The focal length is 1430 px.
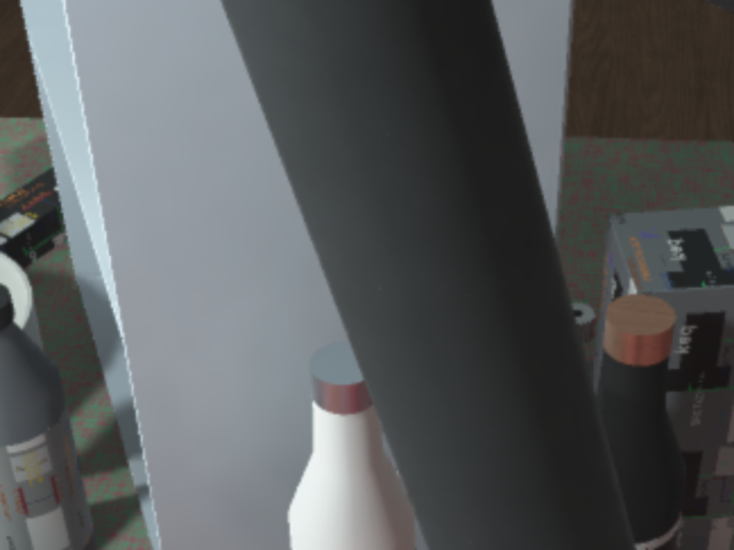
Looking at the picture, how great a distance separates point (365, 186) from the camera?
36.0cm

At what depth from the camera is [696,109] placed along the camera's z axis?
2.749 m

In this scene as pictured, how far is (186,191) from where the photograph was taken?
629 millimetres

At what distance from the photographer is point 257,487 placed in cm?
74.3

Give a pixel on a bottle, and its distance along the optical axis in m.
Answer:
(16, 440), 0.756 m

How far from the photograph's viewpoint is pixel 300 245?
2.181ft

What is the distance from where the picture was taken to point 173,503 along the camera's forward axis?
731 mm

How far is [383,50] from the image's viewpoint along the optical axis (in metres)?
0.341

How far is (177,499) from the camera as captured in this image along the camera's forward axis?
73.0 centimetres
